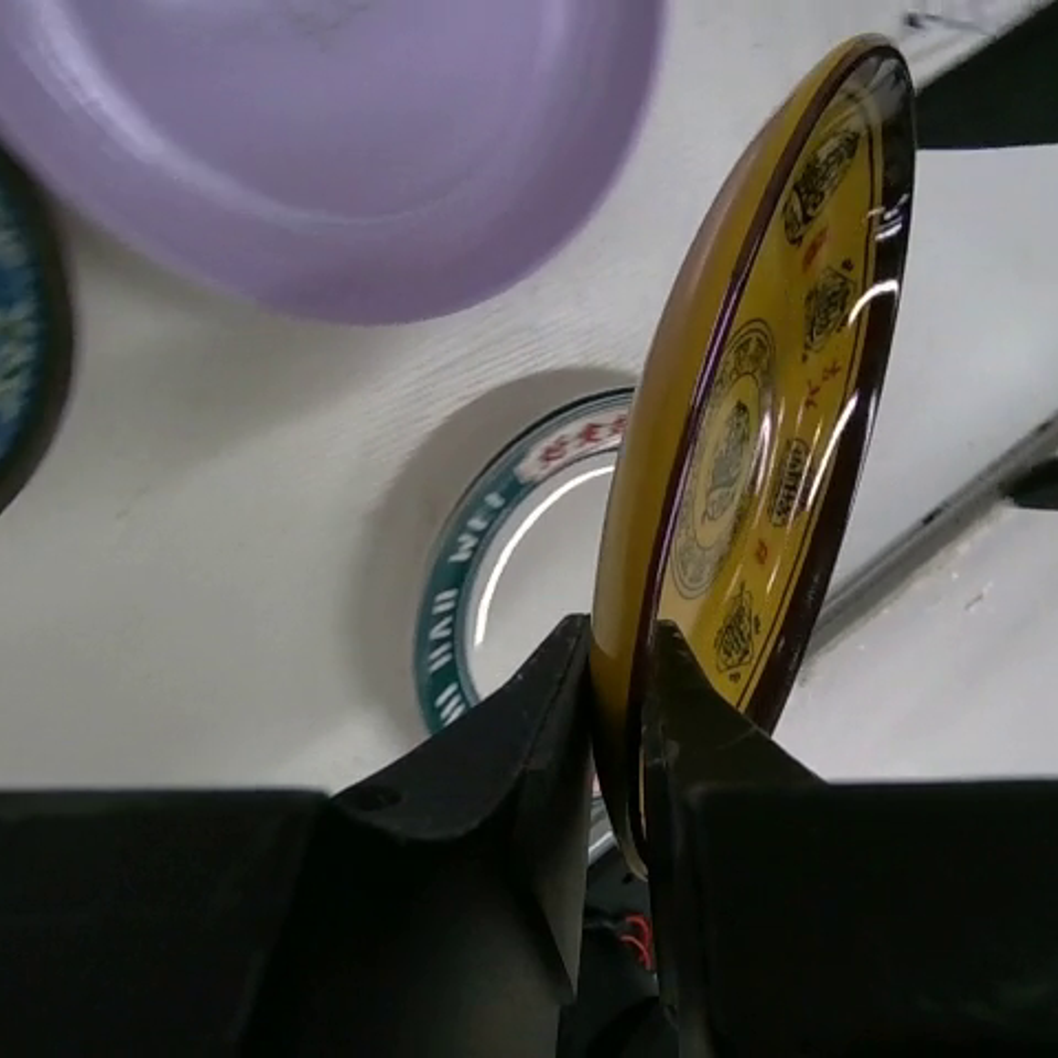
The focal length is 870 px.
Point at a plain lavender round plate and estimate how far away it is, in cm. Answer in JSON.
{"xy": [327, 159], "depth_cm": 24.7}
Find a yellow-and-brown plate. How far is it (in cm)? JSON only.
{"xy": [768, 358], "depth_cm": 18.4}
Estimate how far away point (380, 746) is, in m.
0.328
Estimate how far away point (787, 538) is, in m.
0.218
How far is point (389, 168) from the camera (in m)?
0.258
